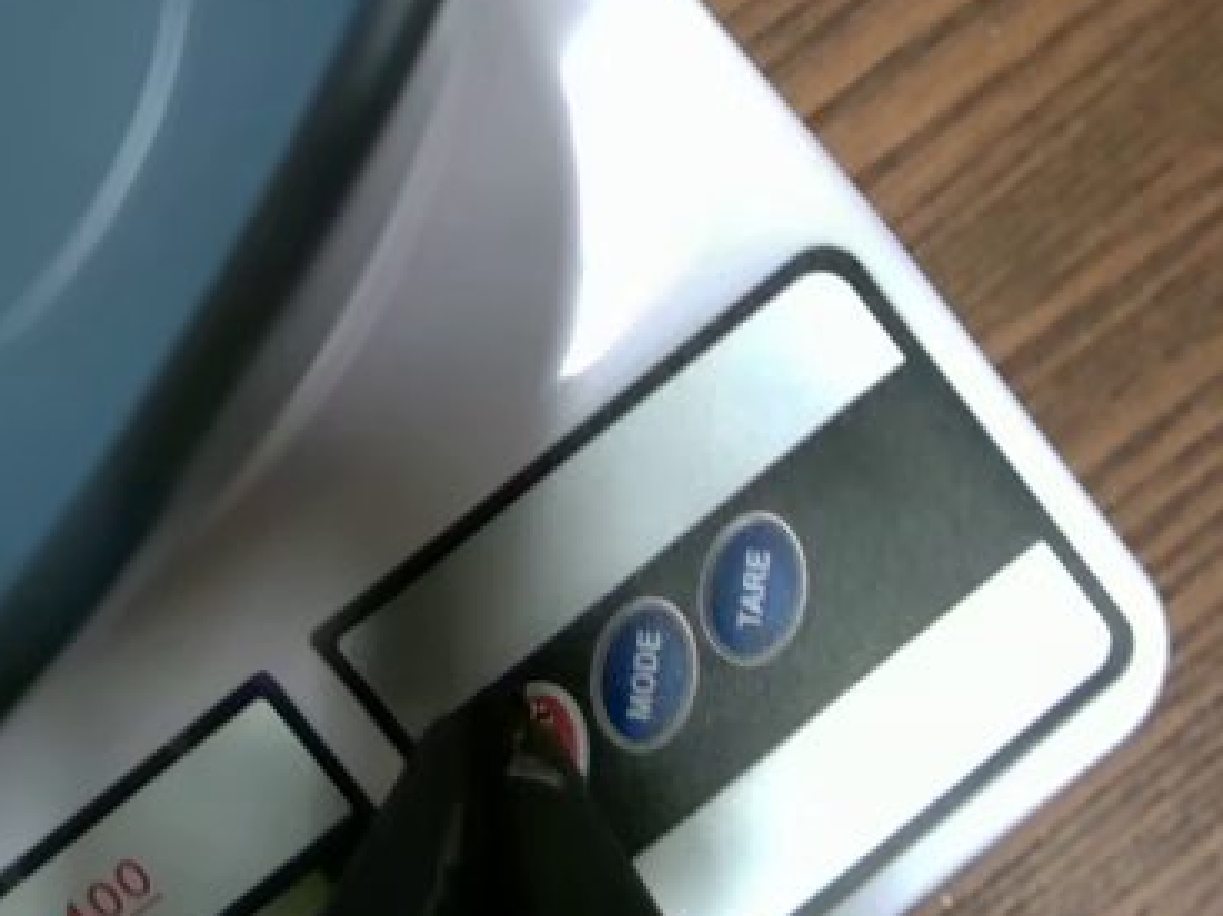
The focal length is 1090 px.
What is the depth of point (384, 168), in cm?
11.4
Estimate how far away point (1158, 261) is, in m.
0.130
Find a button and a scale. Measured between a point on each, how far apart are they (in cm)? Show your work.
Button: at (648, 641), depth ~ 11.1 cm
Scale: at (624, 471), depth ~ 11.1 cm
Gap in the image plane ~ 1.8 cm
Depth gap = 11.1 - 11.1 = 0.0 cm
Total distance = sqrt(gap in the image plane**2 + depth gap**2) = sqrt(1.8**2 + 0.0**2) = 1.8 cm
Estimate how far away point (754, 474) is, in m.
0.111
